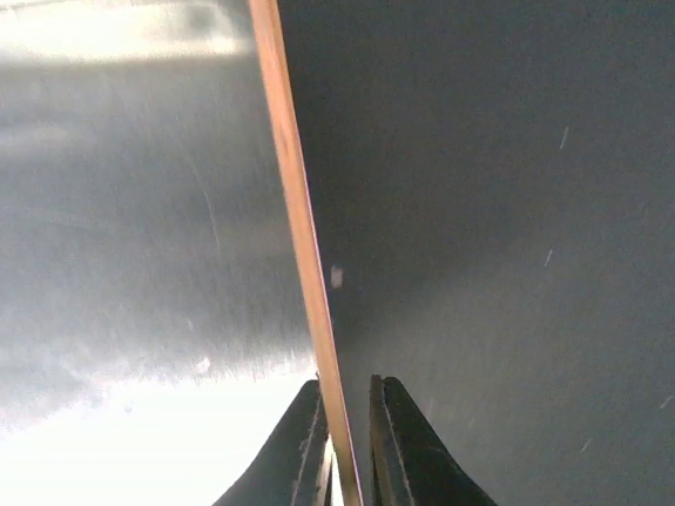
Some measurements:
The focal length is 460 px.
How far back from the lens is the surface at x=670, y=109? Give it in inches. Answer in JSON.
=> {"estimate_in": 4.9}
the depth at the surface at x=31, y=487? Give it in inches. Answer in JSON.
=> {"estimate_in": 4.8}
camera to the surface at x=261, y=379 distance pls
Give it in inches. Answer in JSON.
=> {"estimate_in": 4.8}
I'd like the distance from the camera to the surface at x=182, y=355. Give it in inches. Answer in JSON.
=> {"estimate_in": 4.7}
Taking 6.3 inches as the threshold, is the surface at x=565, y=220 beyond it from the camera? Answer in JSON.
=> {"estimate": false}
Quick sanity check: the surface at x=670, y=47 more than 9.3 inches out from the camera? Answer in JSON.
=> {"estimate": false}
